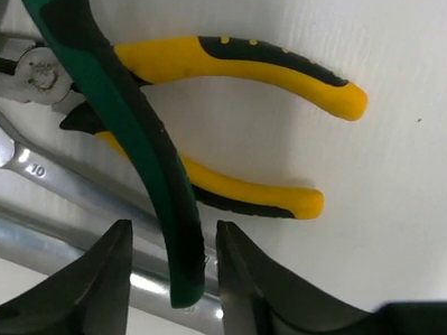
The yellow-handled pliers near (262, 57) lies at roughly 5.6 inches from the camera.
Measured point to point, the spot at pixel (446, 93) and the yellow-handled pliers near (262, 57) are 2.7 inches apart.
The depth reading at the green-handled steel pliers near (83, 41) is 4.8 inches.
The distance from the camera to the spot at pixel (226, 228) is 5.4 inches.
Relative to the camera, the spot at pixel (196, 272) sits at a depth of 5.8 inches.
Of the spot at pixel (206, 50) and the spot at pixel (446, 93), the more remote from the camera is the spot at pixel (446, 93).
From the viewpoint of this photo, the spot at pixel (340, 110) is 5.9 inches away.
